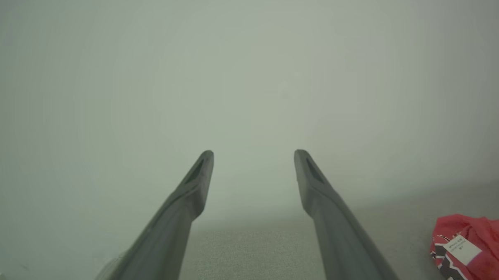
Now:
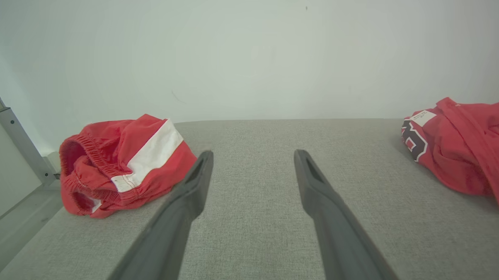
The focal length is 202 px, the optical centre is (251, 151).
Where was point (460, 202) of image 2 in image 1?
out of view
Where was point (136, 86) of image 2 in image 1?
[104, 192]
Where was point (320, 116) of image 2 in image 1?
hidden
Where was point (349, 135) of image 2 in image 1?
hidden
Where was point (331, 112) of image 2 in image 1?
hidden
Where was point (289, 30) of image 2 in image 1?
[273, 123]
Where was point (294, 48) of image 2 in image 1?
[280, 139]
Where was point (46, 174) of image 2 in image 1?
out of view
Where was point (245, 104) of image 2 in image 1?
[232, 200]
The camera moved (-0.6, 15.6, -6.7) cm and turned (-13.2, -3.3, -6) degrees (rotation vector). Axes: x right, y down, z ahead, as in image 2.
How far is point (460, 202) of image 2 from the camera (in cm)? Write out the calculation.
Same point in image 1: out of view, so can't triangulate
Depth by eye ≈ 24.3 cm
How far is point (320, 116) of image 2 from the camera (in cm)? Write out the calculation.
Same point in image 1: hidden, so can't triangulate
Depth by eye ≈ 67.2 cm
